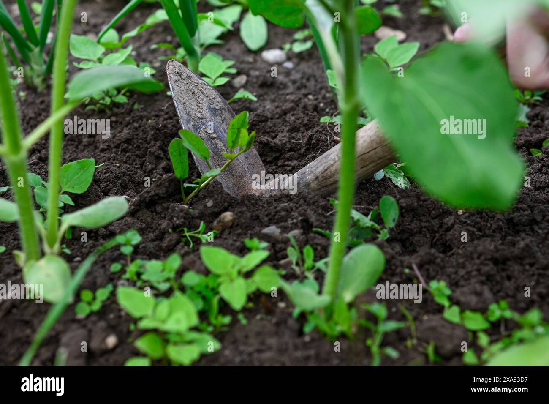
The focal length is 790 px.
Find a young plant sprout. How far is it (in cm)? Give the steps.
Position in the image: (203, 153)
Opposite edges: (175, 176), (247, 127)
Size in pixels = √((247 - 175)² + (176 - 127)²) = 87 px
Physical size ≈ 7.7 cm
Distance = focal length · physical size / size in pixels = 790 · 7.7 / 87 = 69.9 cm
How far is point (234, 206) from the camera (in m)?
0.70
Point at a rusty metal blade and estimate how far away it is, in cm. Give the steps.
Position in the image: (210, 127)
Opposite edges: (171, 60), (249, 192)
Size in pixels = √((249 - 171)² + (192 - 60)²) = 153 px
Physical size ≈ 14.6 cm
Distance = focal length · physical size / size in pixels = 790 · 14.6 / 153 = 75.4 cm
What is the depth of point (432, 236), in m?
0.68
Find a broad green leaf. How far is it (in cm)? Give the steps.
Position in the image: (441, 104)
Opposite edges: (373, 58), (512, 203)
Size in pixels = √((512 - 373)² + (203 - 58)²) = 201 px
Physical size ≈ 12.4 cm
Distance = focal length · physical size / size in pixels = 790 · 12.4 / 201 = 48.7 cm
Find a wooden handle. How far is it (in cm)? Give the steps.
Position in the image: (330, 164)
Opposite edges: (254, 193), (389, 144)
Size in pixels = √((389 - 254)² + (193 - 144)²) = 144 px
Physical size ≈ 12.7 cm
Distance = focal length · physical size / size in pixels = 790 · 12.7 / 144 = 69.7 cm
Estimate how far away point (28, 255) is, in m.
0.58
